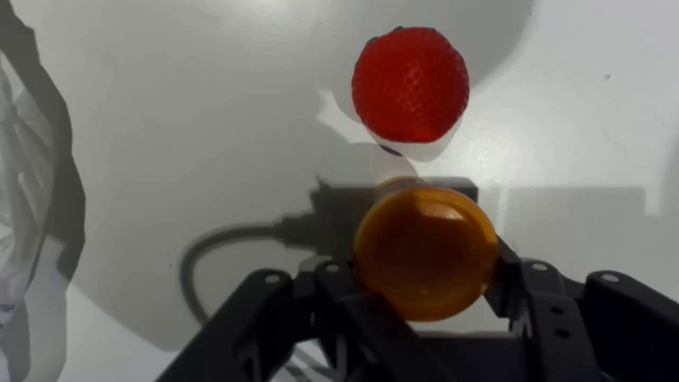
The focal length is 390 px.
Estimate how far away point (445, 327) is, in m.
0.209
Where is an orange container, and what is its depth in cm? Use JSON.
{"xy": [424, 249], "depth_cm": 14.5}
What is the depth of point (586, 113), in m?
0.177
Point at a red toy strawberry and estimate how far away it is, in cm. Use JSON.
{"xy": [411, 85], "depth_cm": 13.3}
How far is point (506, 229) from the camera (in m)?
0.193
